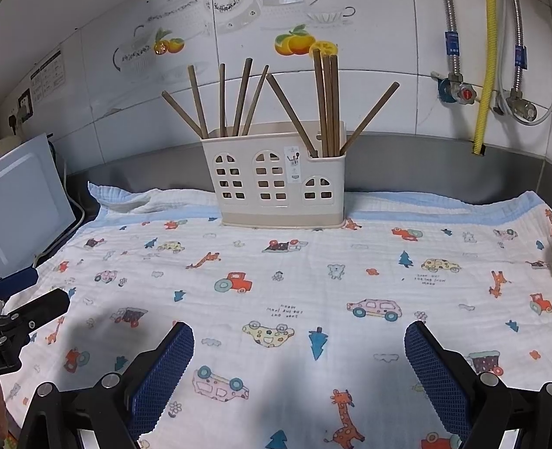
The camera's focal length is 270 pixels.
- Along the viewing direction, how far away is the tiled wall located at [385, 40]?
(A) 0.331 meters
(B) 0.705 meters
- A
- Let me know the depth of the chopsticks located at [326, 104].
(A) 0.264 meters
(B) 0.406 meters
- A
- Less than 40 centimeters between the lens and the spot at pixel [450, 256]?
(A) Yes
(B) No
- A
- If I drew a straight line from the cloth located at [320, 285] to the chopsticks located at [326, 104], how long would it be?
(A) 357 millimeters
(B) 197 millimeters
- B
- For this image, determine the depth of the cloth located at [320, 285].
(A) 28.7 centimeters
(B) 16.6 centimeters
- A
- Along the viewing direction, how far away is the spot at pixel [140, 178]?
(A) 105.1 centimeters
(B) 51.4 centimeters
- B
